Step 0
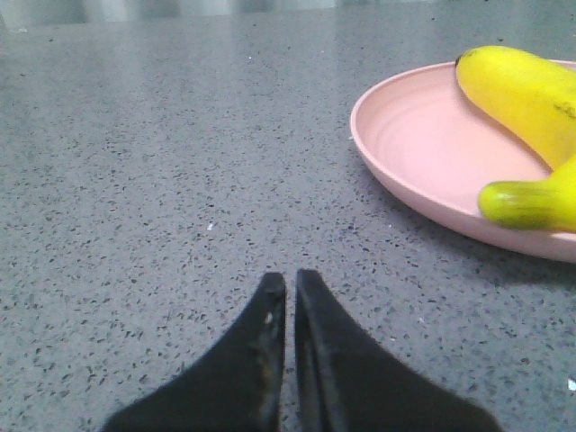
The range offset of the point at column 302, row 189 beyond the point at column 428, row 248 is 4.3 cm.
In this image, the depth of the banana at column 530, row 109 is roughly 23.3 cm.
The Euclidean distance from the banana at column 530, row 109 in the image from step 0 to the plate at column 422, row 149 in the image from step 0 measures 5.9 cm.
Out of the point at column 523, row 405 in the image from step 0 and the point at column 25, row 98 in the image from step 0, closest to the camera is the point at column 523, row 405 in the image from step 0.
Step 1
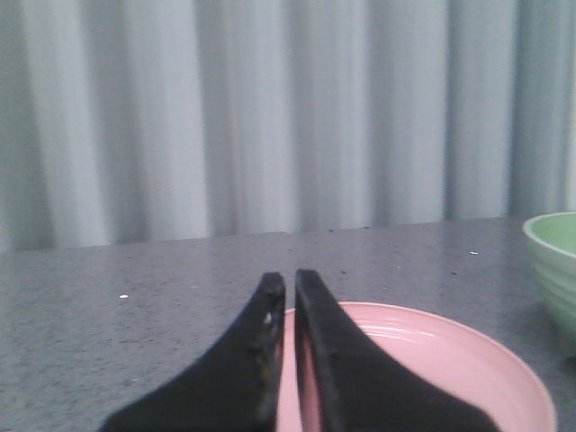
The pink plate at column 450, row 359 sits 32.6 cm from the camera.
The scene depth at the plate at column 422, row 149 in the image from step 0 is 26.6 cm.
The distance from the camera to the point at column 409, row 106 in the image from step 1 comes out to 72.9 cm.
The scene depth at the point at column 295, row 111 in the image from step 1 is 69.7 cm.
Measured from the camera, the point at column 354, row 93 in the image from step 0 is 35.5 cm away.
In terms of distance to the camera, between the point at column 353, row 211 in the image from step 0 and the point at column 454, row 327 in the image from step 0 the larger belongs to the point at column 353, row 211 in the image from step 0.
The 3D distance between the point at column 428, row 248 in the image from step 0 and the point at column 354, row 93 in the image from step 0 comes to 18.8 cm.
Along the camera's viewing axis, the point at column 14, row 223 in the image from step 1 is 63.9 cm out.
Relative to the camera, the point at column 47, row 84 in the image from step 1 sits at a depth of 61.0 cm.
